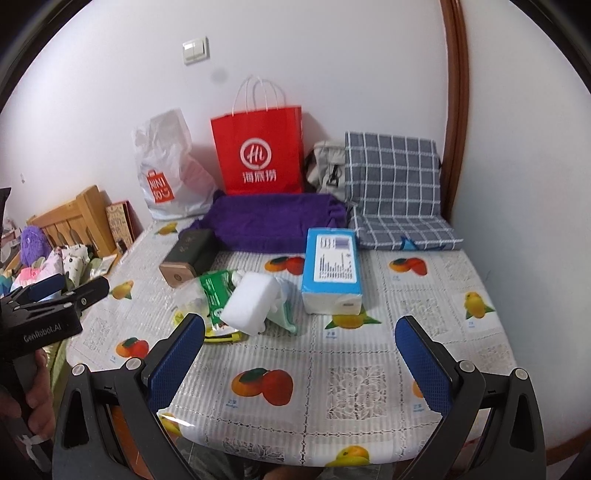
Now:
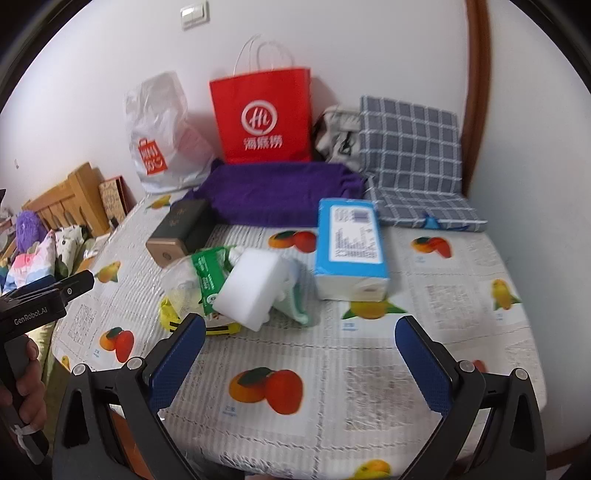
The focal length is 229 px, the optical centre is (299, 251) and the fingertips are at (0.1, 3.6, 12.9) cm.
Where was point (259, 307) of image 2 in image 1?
[256, 318]
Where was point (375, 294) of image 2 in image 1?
[353, 308]
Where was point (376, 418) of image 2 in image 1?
[354, 409]
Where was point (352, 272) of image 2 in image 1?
[333, 290]
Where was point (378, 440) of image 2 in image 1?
[356, 428]
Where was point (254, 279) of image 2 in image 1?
[252, 296]
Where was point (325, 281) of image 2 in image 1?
[310, 297]
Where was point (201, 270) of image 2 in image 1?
[208, 289]
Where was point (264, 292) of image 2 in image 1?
[260, 306]
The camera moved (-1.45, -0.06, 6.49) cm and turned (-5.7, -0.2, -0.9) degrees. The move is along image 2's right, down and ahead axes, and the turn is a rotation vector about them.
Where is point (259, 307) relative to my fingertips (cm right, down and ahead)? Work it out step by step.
In image 1: (256, 318)
Lens distortion: too large to triangulate
Depth: about 20.9 cm
Right of the camera: about -3.9 cm
Down from the camera: about 5.3 cm
Offset = (right, down, depth) - fingertips = (-3.9, 5.3, 20.9) - (0.1, 3.6, 12.9) = (-4.0, 1.7, 8.0) cm
Between the fingers? no
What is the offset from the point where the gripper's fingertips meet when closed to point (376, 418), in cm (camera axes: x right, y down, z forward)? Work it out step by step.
In image 1: (354, 409)
Lens distortion: too large to triangulate
Depth: about 18.1 cm
Right of the camera: about 8.0 cm
Down from the camera: about 17.4 cm
Offset = (right, down, depth) - fingertips = (8.0, 17.4, 18.1) - (0.1, 3.6, 12.9) = (7.9, 13.8, 5.2) cm
Between the fingers? no
